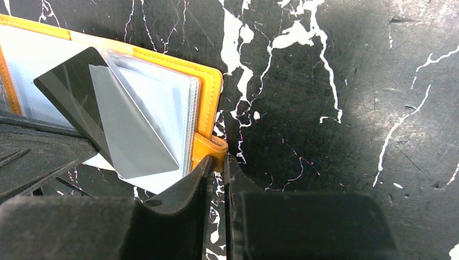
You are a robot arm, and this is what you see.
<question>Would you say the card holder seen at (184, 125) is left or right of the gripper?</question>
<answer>left</answer>
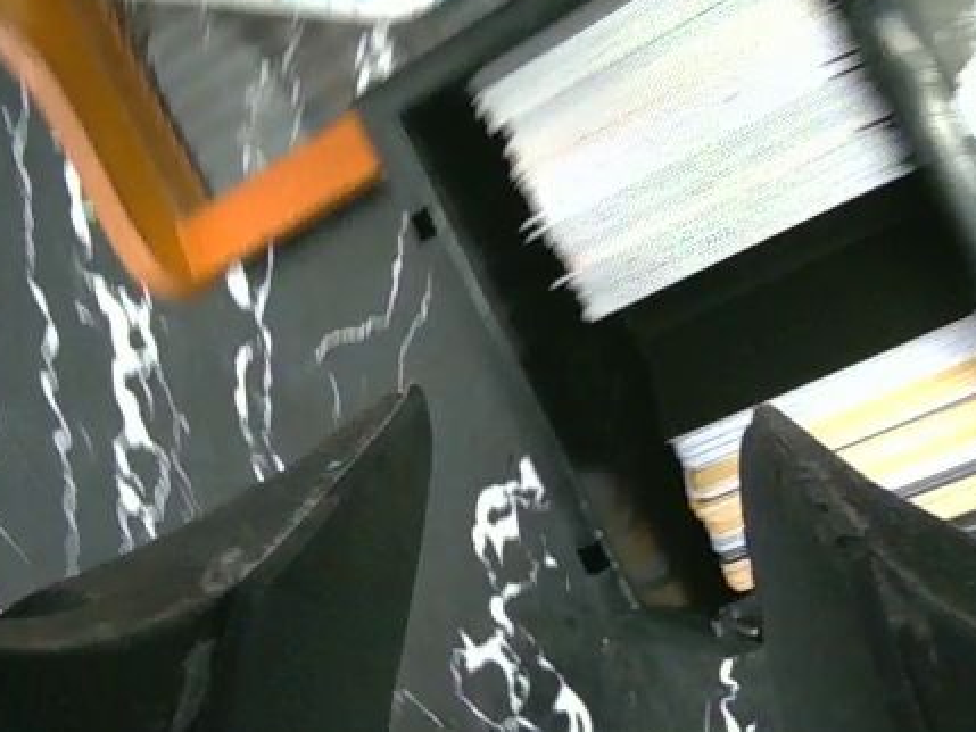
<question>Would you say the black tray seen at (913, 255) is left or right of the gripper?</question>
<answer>right</answer>
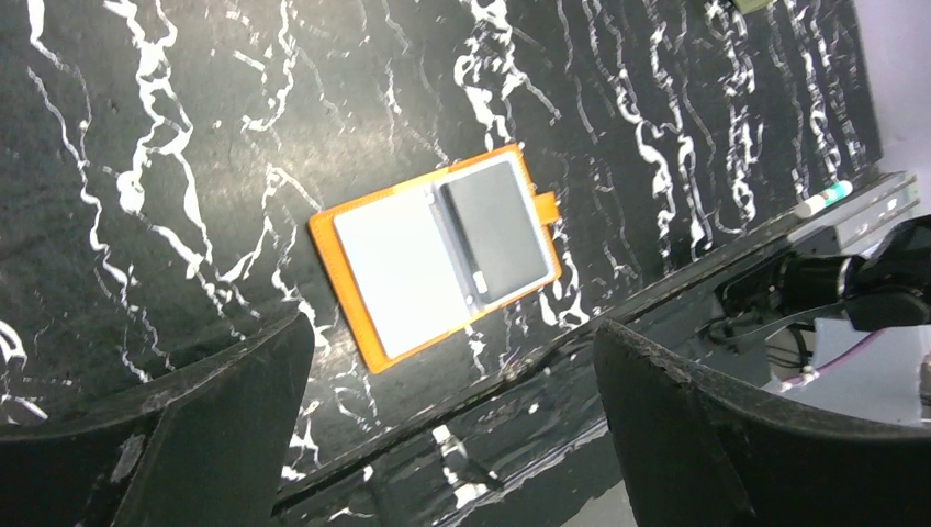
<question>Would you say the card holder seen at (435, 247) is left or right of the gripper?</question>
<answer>left</answer>
